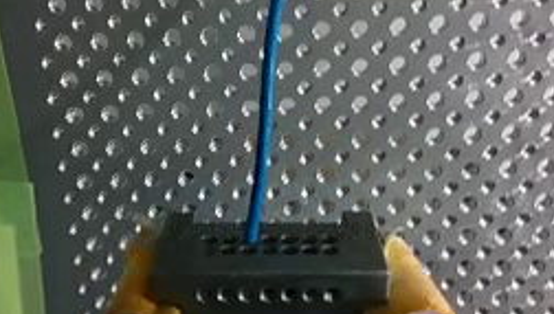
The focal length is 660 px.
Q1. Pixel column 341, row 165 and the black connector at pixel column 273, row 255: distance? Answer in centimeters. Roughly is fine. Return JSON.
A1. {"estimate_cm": 26}

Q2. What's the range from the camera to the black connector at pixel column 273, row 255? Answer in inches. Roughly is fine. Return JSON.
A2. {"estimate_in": 5}

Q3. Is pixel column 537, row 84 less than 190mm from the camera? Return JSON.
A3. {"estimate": false}

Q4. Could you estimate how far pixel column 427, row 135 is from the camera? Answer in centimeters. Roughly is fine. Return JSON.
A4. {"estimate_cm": 37}

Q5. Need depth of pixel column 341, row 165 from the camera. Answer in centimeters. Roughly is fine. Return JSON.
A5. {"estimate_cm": 37}

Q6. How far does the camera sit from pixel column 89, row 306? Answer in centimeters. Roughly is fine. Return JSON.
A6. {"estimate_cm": 41}

